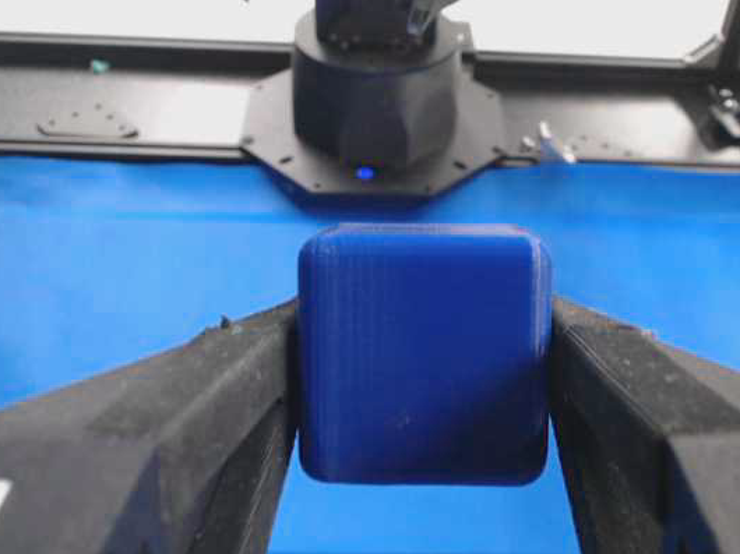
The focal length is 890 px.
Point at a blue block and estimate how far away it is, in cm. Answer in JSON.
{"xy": [426, 318], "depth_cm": 13.8}
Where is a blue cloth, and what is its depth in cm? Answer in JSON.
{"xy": [113, 258], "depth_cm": 59.4}
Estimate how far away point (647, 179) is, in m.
0.667
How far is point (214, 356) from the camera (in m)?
0.124
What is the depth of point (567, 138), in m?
0.738
